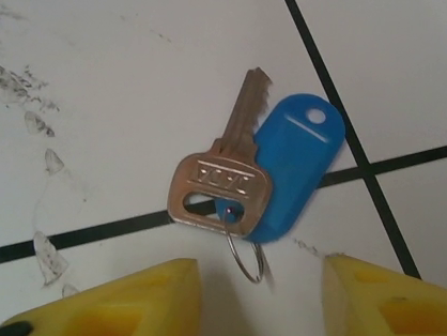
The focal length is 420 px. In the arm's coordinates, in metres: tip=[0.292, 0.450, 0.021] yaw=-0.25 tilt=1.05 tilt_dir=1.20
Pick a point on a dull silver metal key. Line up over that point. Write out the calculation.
Dull silver metal key: at (217, 175)
Where the gripper would land: (254, 287)
Offset right in the image ≈ -0.010 m
Offset up in the image ≈ 0.027 m
Image right, in the arm's axes = (cos(yaw), sin(yaw)) = (cos(-0.25), sin(-0.25)) = (0.969, -0.247)
Image up, in the arm's axes = (-sin(yaw), cos(yaw)) = (0.247, 0.969)
Move = offset right × image right + offset up × image up = -0.010 × (0.969, -0.247) + 0.027 × (0.247, 0.969) = (-0.003, 0.029) m
Target = tip + move = (0.292, 0.450) + (-0.003, 0.029) = (0.289, 0.479) m
Distance to move = √((-0.003)² + 0.029²) = 0.029 m
Lined up already (within 0.02 m)? 0.029 ≥ 0.02, so no
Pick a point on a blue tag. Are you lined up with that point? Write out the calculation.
Blue tag: at (290, 162)
Where the gripper would land: (254, 287)
Offset right in the image ≈ 0.009 m
Offset up in the image ≈ 0.032 m
Image right, in the arm's axes = (cos(yaw), sin(yaw)) = (cos(-0.25), sin(-0.25)) = (0.969, -0.247)
Image up, in the arm's axes = (-sin(yaw), cos(yaw)) = (0.247, 0.969)
Move = offset right × image right + offset up × image up = 0.009 × (0.969, -0.247) + 0.032 × (0.247, 0.969) = (0.017, 0.029) m
Target = tip + move = (0.292, 0.450) + (0.017, 0.029) = (0.309, 0.479) m
Distance to move = √(0.017² + 0.029²) = 0.034 m
Lined up (within 0.02 m)? 0.034 ≥ 0.02, so no
